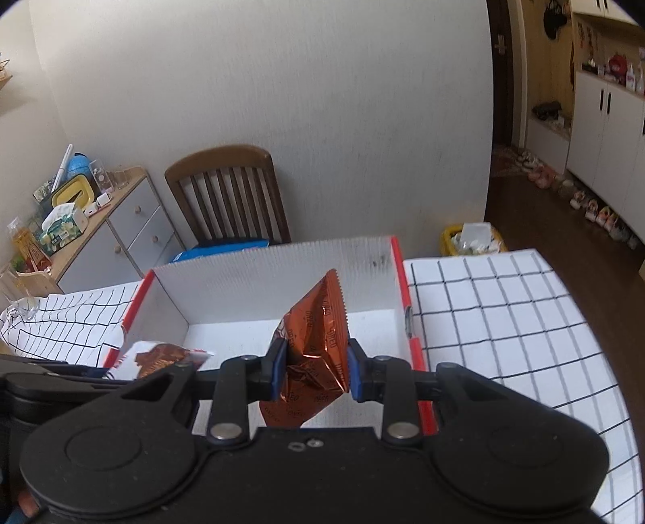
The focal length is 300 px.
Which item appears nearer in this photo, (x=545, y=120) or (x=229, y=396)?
(x=229, y=396)

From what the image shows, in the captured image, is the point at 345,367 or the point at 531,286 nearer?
the point at 345,367

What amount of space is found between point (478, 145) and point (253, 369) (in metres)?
1.105

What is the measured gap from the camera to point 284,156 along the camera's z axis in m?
0.953

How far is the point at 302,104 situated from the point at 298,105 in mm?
12

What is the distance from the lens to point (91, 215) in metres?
0.772

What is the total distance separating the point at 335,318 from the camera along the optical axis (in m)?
0.129

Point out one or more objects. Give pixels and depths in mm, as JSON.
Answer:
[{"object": "crumpled orange biscuit packet", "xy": [317, 343], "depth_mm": 124}, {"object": "checked tablecloth", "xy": [504, 315], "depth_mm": 301}]

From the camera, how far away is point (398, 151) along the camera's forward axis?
0.930m

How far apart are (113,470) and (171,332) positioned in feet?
1.098

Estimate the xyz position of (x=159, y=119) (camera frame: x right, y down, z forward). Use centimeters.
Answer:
(-53.7, -53.6, 82.8)

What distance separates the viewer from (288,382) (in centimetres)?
12.4

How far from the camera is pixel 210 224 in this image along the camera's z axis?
111.3 centimetres

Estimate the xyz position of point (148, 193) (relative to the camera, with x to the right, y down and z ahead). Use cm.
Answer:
(-62.9, -30.6, 97.4)

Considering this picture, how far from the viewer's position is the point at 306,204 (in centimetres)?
108.5

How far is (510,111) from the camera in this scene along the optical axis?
201.5 cm

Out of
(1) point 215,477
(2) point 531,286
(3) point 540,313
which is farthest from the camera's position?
(2) point 531,286

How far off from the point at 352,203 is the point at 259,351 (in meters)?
0.844
